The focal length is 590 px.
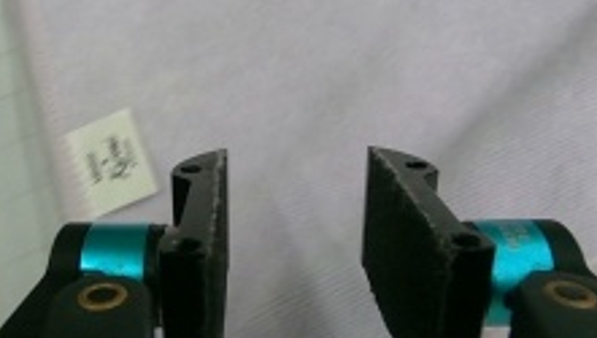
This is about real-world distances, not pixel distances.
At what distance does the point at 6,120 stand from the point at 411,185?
0.13 meters

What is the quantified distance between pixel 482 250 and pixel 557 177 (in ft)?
0.28

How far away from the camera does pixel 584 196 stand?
0.15 m

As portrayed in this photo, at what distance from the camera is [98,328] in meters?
0.06

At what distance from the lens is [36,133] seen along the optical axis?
165 mm

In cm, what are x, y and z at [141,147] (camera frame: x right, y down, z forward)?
(-4.4, -0.6, 16.0)

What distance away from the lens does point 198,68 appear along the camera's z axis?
6.88 inches

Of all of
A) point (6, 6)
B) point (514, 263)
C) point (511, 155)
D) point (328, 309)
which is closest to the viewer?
point (514, 263)

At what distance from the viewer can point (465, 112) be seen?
161 mm

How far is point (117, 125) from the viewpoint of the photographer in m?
0.17

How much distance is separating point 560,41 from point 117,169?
0.13m

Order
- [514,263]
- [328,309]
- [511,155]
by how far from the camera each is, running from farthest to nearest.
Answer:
[511,155]
[328,309]
[514,263]

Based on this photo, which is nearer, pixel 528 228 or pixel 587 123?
pixel 528 228

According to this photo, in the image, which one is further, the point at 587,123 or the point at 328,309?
the point at 587,123

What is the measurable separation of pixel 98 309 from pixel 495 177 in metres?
0.11

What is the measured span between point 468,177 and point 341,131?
34 millimetres

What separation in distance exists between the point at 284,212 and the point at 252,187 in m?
0.01

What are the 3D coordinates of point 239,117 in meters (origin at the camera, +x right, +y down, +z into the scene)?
(-0.017, -0.014, 0.164)

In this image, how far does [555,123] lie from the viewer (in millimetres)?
158

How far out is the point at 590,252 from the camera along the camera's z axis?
13.8 cm

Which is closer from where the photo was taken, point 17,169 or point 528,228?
point 528,228

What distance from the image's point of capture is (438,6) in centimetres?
18.4

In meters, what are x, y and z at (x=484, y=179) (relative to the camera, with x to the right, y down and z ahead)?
(0.045, 0.003, 0.150)
